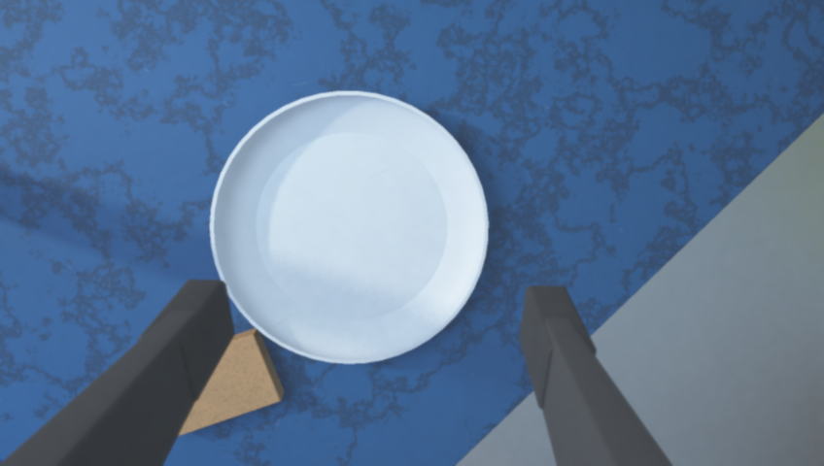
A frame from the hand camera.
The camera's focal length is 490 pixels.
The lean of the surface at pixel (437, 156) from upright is 66°.
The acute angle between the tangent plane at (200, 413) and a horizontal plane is 0°.
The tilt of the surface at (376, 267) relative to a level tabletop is 0°.
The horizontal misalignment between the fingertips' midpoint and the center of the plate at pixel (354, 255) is 3.8 centimeters.
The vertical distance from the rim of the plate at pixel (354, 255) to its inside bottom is 2.4 centimeters.
